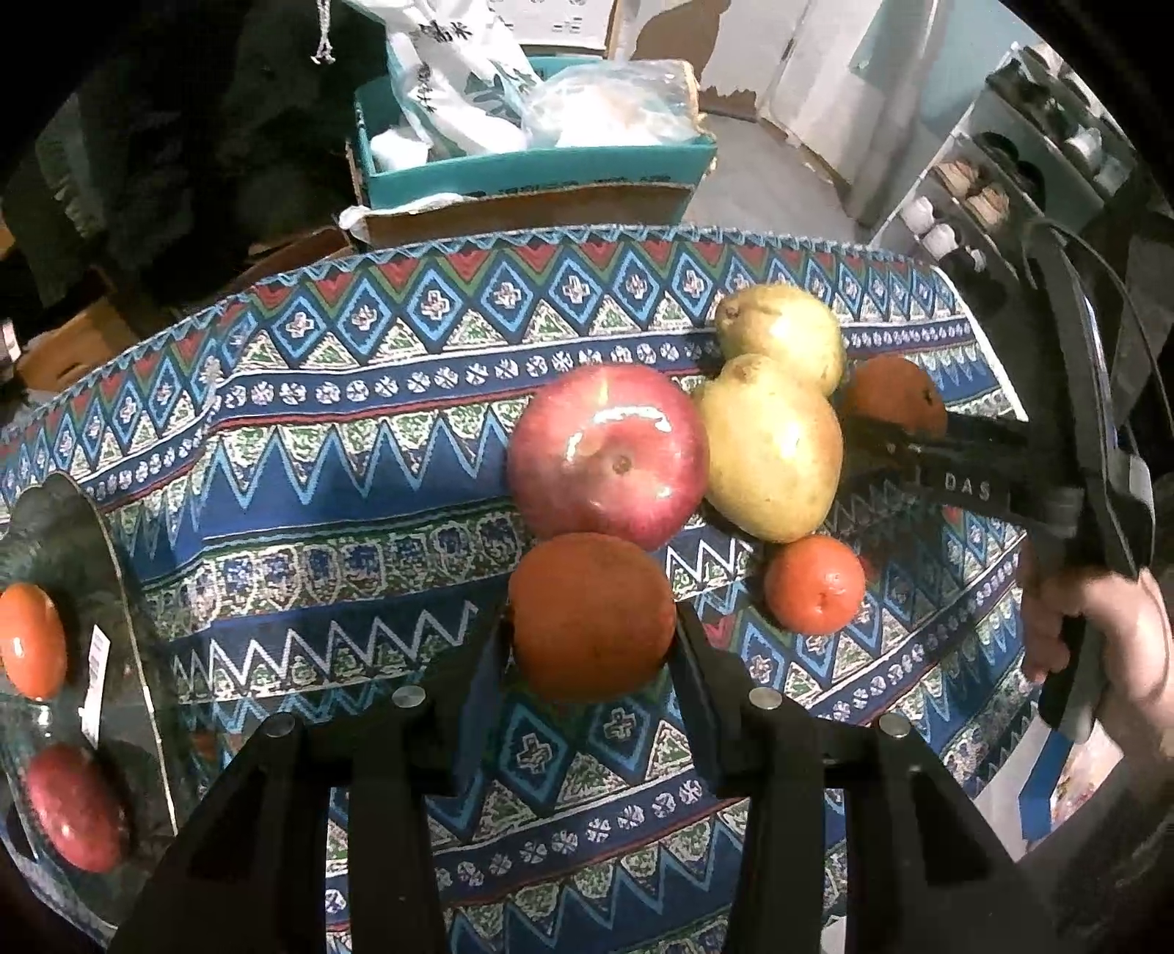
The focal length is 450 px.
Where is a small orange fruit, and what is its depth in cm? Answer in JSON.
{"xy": [593, 607], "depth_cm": 9.9}
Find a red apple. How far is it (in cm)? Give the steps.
Pixel: (609, 452)
Opposite edges: (510, 442), (707, 464)
Span in the image = sqrt((707 - 510)^2 + (464 - 442)^2) = 198 px
Actual span ≈ 6.7 cm
Distance = focal length * actual span / span in the image = 450 * 6.7 / 198 = 15.2 cm
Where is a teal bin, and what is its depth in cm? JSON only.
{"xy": [682, 164], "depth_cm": 36.1}
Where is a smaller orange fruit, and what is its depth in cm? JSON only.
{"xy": [813, 584], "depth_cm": 16.4}
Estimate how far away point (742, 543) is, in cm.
20.5
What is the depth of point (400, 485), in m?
0.173
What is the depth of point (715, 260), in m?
0.240
